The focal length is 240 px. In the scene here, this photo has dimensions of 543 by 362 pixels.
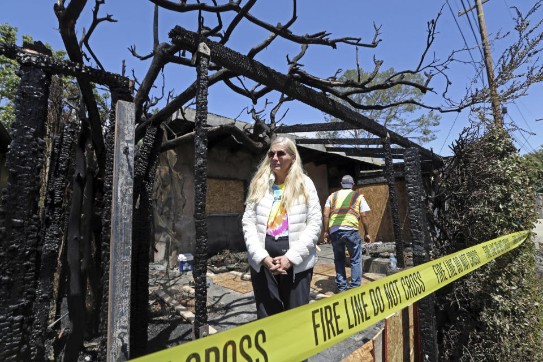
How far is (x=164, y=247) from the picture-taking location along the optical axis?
7445 millimetres

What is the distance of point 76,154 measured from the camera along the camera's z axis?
265 cm

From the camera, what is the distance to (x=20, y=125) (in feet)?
5.46

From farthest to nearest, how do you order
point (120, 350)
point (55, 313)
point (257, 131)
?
point (257, 131) > point (55, 313) > point (120, 350)

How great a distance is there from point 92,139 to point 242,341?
2.90 meters

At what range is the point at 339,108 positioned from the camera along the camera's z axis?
3762mm

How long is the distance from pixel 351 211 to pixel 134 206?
3.22m

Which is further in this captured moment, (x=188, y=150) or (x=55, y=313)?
(x=188, y=150)

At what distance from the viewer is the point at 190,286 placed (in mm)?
5035

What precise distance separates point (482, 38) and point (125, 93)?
1489 centimetres

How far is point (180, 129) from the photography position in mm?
7367

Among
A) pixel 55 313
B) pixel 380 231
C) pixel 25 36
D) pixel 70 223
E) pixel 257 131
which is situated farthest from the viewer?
pixel 25 36

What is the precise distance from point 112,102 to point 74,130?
52.7 inches

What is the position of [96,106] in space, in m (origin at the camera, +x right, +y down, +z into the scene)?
(-1.87, -0.80, 2.59)

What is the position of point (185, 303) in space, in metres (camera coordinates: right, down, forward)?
(-1.45, 2.06, 4.08)

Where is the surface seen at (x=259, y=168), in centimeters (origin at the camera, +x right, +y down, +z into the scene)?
(-11, -12, 221)

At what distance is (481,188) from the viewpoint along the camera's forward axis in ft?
10.9

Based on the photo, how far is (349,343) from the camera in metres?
2.56

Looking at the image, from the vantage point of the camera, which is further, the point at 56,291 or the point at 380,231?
the point at 380,231

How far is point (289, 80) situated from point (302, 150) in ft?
22.2

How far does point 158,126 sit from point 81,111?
807 mm

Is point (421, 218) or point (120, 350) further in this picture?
point (421, 218)

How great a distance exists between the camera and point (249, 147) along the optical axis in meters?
6.85
